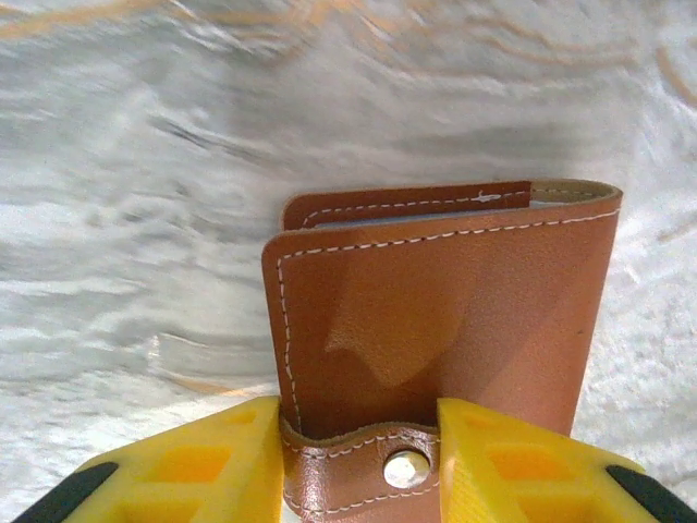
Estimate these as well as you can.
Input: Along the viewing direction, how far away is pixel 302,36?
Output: 7.8 cm
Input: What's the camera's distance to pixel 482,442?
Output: 6.9 cm
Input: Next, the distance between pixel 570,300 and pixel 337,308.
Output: 4.9 cm
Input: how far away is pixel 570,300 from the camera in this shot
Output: 8.8 cm
